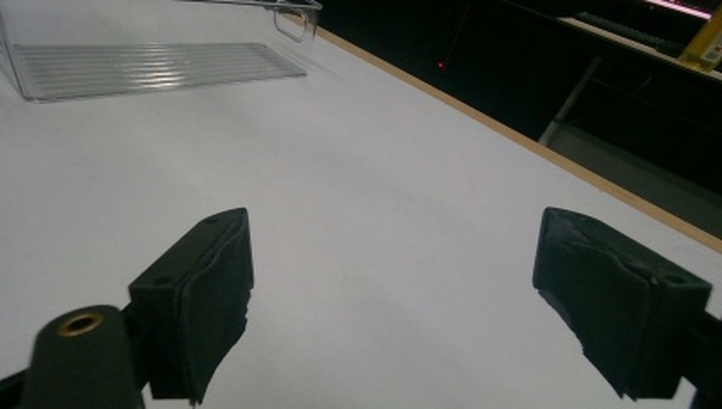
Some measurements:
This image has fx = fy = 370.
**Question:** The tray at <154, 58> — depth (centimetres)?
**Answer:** Around 34.3 cm.

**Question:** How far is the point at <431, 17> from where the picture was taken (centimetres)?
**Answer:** I'd say 156.4 cm.

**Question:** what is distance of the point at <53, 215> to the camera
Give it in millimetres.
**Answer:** Approximately 183 mm.

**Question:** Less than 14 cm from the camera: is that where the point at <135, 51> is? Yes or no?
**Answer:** No.

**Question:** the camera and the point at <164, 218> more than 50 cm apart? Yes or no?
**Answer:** No.

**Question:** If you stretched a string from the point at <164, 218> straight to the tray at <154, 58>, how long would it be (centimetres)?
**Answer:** Looks like 22.0 cm.

